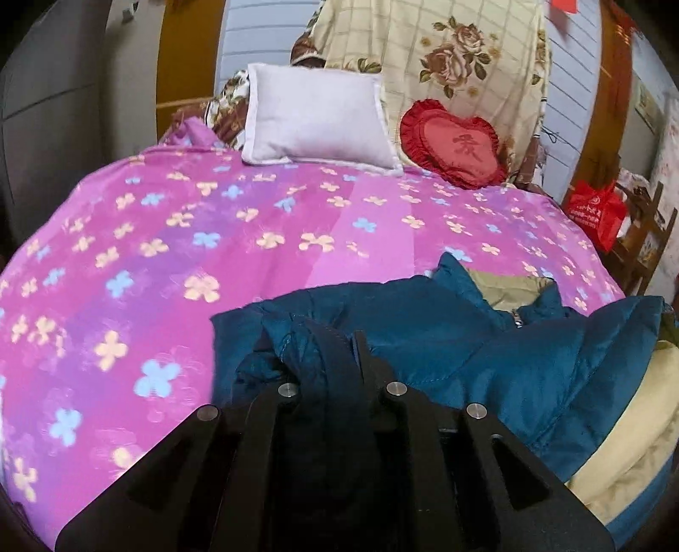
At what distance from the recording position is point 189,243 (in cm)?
28.2

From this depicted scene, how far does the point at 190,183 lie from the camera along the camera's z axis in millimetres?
404

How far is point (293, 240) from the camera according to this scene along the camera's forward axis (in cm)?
31.6

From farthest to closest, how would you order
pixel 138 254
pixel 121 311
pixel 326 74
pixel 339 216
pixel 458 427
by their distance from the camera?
pixel 326 74
pixel 339 216
pixel 138 254
pixel 121 311
pixel 458 427

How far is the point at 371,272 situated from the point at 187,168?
44.9 centimetres

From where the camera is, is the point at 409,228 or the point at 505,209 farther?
the point at 505,209

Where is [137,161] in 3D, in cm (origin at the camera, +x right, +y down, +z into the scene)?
(-43.3, -25.3, 40.2)

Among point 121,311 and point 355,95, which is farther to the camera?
point 355,95

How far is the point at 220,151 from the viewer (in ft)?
1.93

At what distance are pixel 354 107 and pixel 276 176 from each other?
352 mm

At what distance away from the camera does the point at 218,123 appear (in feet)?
2.07

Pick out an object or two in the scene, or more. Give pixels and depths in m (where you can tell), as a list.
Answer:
- red bag (594,212)
- white pillow (318,119): 0.573 m
- teal padded jacket (488,344)
- red heart cushion (454,145): 0.763 m
- pink flowered bedspread (178,238): 0.287 m

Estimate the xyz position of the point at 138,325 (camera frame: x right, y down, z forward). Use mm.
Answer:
(-180, 43, 184)

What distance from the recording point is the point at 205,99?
2.780ft

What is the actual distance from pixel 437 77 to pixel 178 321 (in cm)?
102.4

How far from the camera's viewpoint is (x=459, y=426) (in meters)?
0.07

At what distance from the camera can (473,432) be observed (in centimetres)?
5.8

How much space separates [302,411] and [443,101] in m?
1.04
